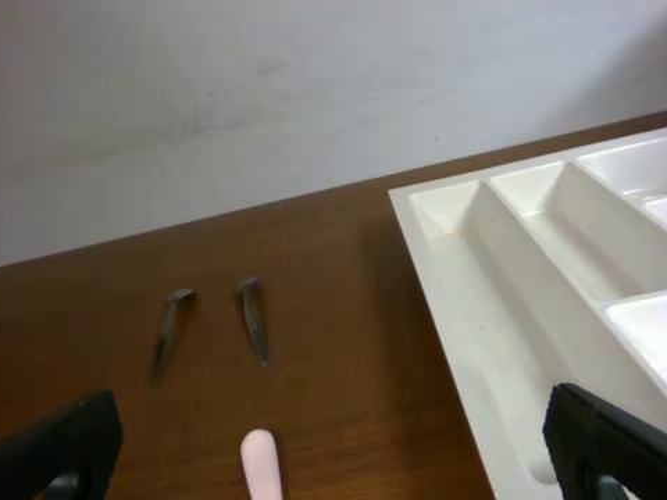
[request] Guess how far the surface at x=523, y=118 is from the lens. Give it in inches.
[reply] 23.2in
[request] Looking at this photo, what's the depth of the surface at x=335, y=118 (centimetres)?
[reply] 57.6cm
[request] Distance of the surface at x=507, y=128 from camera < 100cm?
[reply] Yes
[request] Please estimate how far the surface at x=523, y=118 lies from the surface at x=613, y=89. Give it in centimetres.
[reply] 11.9cm
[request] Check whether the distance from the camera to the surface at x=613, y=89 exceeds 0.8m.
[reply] No
